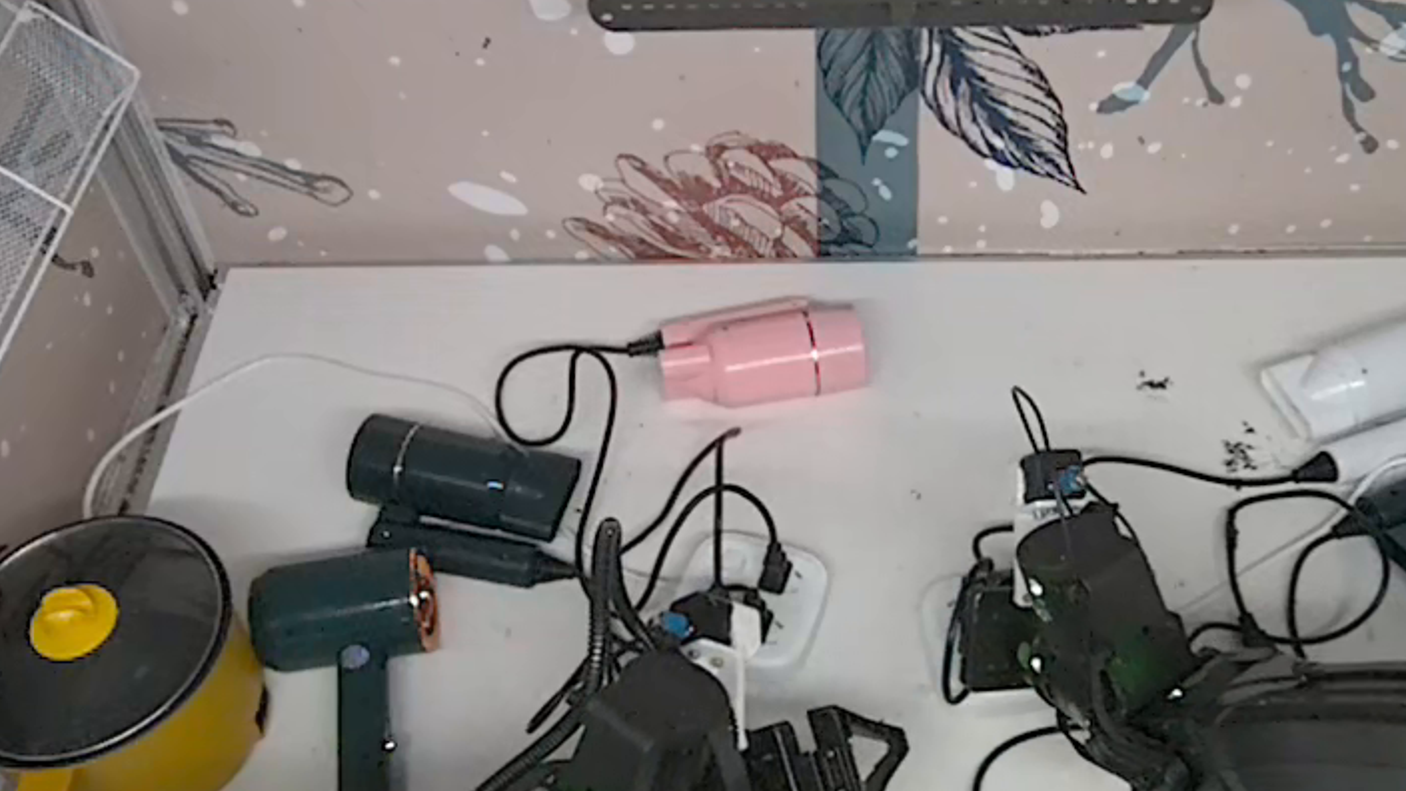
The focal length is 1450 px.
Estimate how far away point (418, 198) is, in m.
1.23
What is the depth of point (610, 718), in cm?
68.3
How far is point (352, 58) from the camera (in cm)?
110.5
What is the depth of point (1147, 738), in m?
0.73
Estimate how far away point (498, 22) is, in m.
1.10
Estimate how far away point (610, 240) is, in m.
1.26
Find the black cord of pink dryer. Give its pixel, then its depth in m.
(640, 348), 1.144 m
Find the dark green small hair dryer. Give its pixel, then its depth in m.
(482, 512), 1.036 m
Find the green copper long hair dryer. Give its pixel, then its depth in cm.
(354, 612), 94.4 cm
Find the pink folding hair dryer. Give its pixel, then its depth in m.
(767, 350), 1.098 m
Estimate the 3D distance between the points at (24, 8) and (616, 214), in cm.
46.7
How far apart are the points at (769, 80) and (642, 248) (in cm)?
20.8
